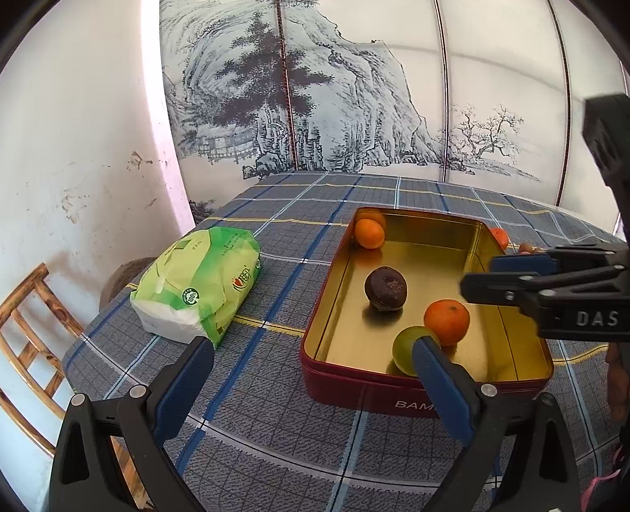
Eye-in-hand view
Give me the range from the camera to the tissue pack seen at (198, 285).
20.2cm.
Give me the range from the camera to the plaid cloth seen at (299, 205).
47.4cm.
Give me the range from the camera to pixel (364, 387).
12.3cm.
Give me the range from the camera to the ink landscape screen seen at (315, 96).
64.5cm.
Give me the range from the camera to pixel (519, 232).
34.0cm.
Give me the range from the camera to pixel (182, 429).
12.7cm.
